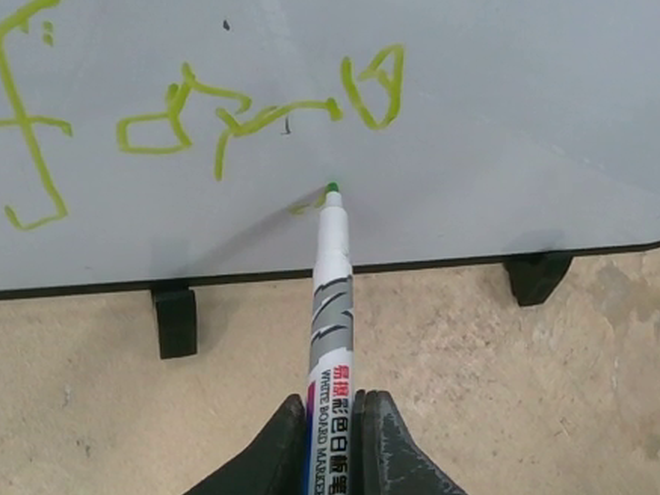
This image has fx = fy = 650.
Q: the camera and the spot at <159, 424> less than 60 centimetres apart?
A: Yes
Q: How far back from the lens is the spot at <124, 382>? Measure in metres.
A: 0.237 metres
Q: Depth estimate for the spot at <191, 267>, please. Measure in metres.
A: 0.221 metres
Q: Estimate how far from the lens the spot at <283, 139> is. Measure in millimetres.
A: 169 millimetres
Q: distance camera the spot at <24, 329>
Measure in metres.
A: 0.232 metres
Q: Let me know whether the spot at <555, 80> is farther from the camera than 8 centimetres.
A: Yes
